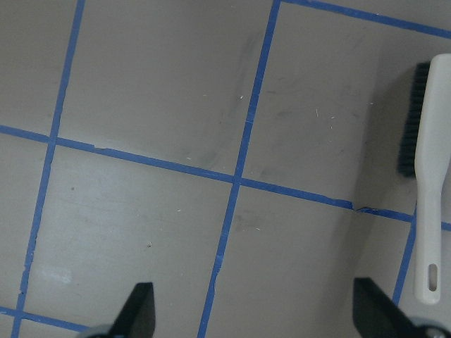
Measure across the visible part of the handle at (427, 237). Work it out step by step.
Real span ≈ 12.1 cm
Opposite edges: (427, 189), (427, 303)
Apparent span = 303 − 189 = 114 px
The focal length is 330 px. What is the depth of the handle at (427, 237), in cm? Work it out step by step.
Depth = focal length × real span ÷ apparent span = 330 × 12.1 ÷ 114 = 35.0 cm
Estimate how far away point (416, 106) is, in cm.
41.3
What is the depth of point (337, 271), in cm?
42.7
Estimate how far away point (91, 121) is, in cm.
42.1
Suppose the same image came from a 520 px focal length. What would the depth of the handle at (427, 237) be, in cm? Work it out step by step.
Depth = focal length × real span ÷ apparent span = 520 × 12.1 ÷ 114 = 55.2 cm
